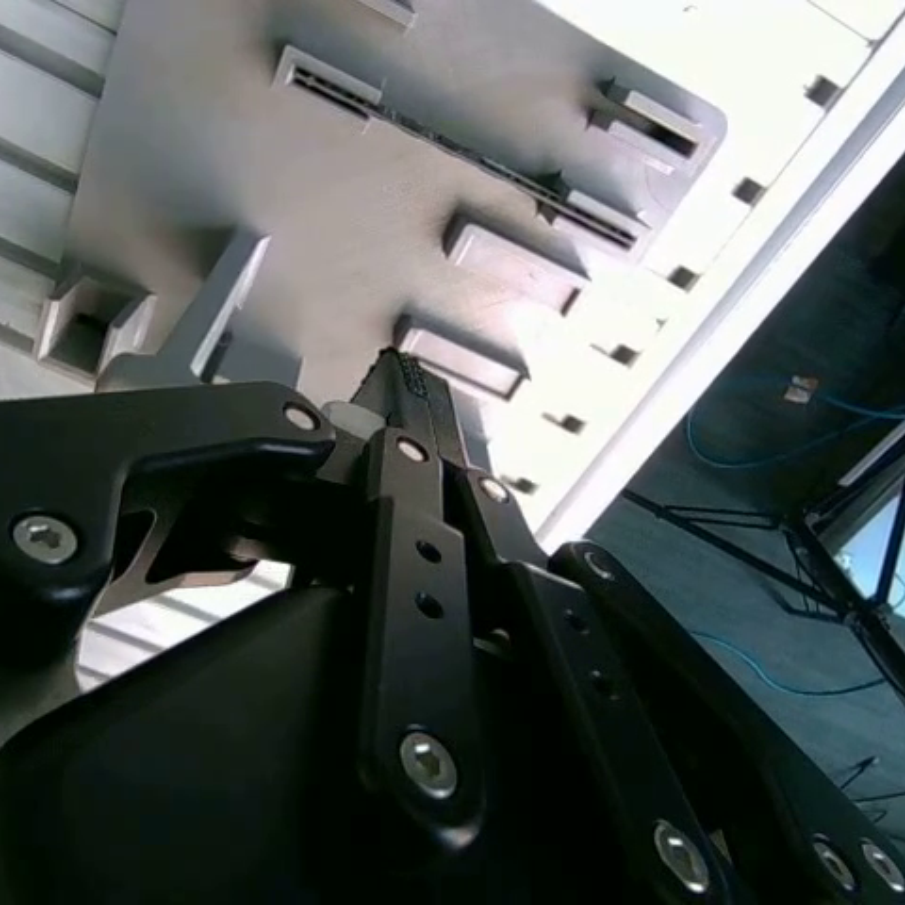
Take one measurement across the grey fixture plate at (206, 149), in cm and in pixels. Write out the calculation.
Real size: about 23.8 cm
Edges: (76, 199), (679, 199)
Size in pixels = 679 - 76 = 603 px
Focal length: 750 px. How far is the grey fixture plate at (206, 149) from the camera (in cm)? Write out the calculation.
Distance from the camera = focal length * real size / size in pixels = 750 * 23.8 / 603 = 29.6 cm
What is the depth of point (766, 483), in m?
1.359
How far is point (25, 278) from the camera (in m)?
0.323
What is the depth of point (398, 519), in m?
0.100
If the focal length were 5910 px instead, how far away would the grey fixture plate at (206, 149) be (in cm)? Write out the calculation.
Distance from the camera = focal length * real size / size in pixels = 5910 * 23.8 / 603 = 233.3 cm
